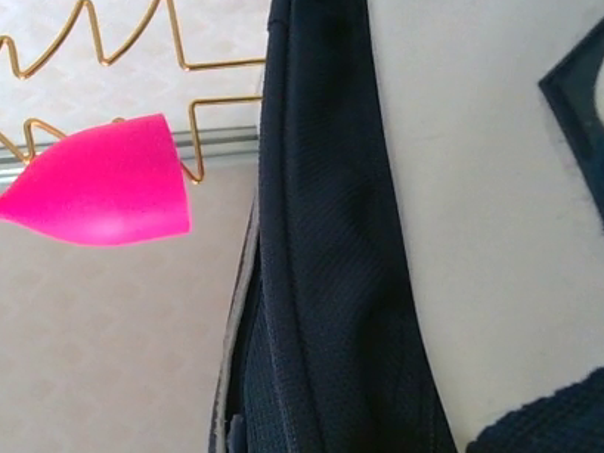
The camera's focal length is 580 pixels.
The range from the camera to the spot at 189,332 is 70.8 centimetres.
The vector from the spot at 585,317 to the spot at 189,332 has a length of 67.7 centimetres.
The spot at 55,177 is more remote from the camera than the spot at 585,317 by 29.6 centimetres.
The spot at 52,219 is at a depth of 36.3 centimetres.
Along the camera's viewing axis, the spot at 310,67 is 11.7 centimetres out.
